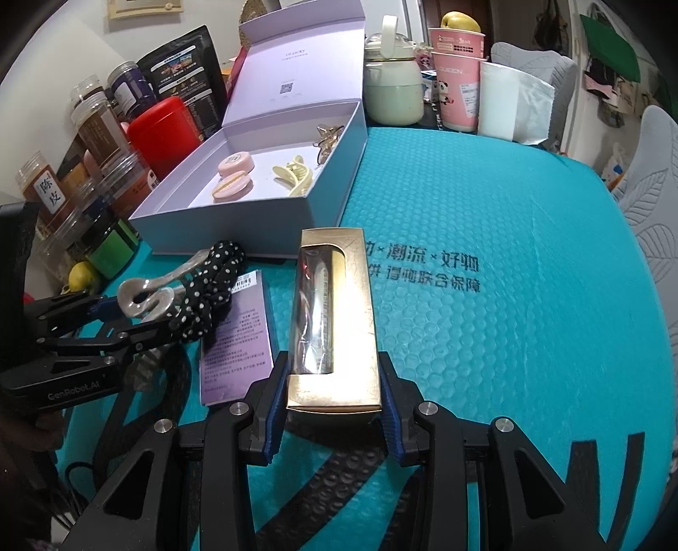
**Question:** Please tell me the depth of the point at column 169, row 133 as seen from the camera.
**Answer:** 26.2 centimeters

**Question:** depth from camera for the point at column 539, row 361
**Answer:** 11.8 centimeters

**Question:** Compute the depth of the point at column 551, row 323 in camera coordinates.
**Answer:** 12.8 centimeters

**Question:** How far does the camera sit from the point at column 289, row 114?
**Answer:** 29.8 centimeters

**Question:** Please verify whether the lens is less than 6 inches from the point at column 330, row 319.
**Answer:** yes

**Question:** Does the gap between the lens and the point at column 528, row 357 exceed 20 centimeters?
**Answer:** no

